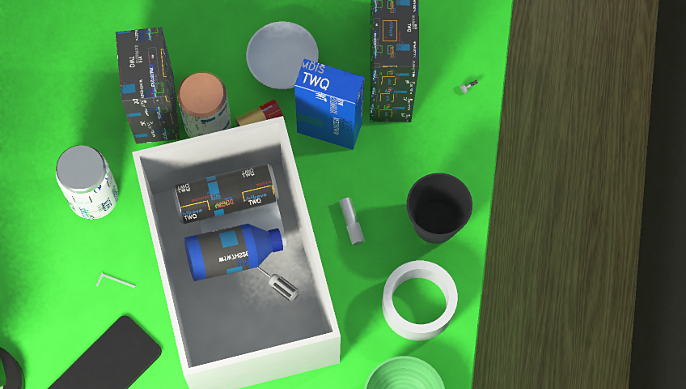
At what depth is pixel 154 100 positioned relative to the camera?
214.2 centimetres

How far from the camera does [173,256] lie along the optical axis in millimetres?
2242

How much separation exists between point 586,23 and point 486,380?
70.5 cm

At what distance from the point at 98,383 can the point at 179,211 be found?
0.259 metres

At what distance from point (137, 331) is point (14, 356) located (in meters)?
0.167

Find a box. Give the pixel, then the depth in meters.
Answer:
(328, 104), 2.148 meters

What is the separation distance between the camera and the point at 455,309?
2178 mm

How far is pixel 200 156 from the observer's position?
216.7cm

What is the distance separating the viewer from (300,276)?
2236mm

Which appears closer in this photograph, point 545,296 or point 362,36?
point 362,36

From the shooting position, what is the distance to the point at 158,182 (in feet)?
7.306

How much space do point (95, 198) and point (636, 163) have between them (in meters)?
1.192

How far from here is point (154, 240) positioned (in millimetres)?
2076

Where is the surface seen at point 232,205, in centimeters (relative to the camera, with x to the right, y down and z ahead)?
(-14.5, 1.4, 214.7)

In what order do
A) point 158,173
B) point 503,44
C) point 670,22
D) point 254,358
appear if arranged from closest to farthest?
point 254,358
point 158,173
point 503,44
point 670,22

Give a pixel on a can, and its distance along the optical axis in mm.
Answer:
[203, 104], 2181 mm

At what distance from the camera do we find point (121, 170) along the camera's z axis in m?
2.281

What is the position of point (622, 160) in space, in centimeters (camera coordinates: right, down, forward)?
(51.0, -6.1, 299.2)

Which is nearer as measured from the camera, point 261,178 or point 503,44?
point 261,178
